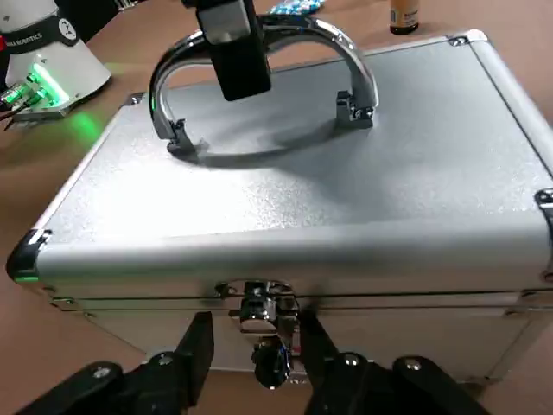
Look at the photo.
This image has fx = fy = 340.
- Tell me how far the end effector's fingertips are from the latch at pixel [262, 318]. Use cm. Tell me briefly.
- Something like 2.6 centimeters.
